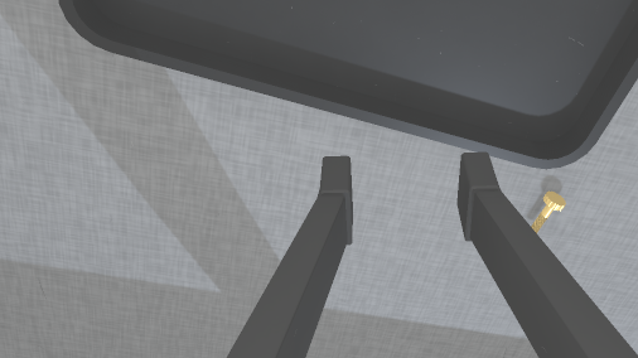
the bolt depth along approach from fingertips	15cm
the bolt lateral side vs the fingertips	right
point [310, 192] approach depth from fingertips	17cm
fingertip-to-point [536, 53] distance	19cm
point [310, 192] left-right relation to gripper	left
